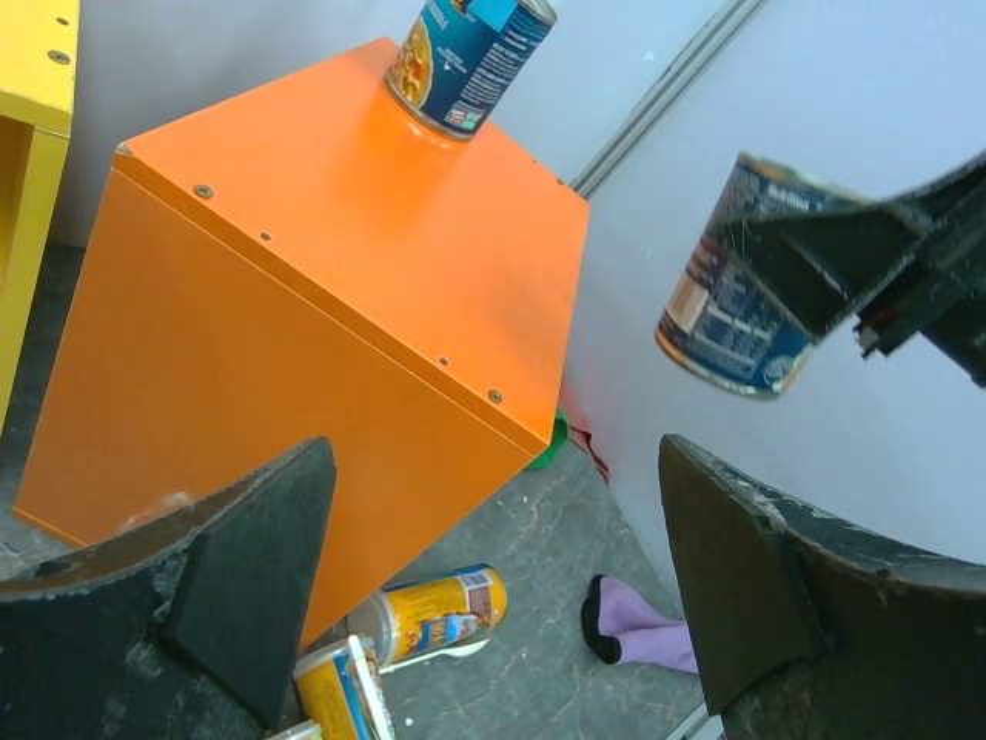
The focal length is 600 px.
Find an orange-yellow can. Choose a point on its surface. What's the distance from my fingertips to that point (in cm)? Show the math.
Where the fingertips would meet: at (492, 446), depth ≈ 14.9 cm
Orange-yellow can: at (419, 617), depth ≈ 52.8 cm
Forward = object depth - fingertip depth = 52.8 - 14.9 = 37.9 cm
Right of the fingertips ≈ -7.1 cm
Down from the fingertips ≈ 20.0 cm
Total distance = √(forward² + right² + down²) = √(37.9² + (-7.1)² + 20.0²) = 43.4 cm
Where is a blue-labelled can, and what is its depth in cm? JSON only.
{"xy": [467, 47], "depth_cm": 42.1}
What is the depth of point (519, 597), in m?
0.689
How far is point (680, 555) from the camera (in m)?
0.130
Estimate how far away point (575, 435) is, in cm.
95.0
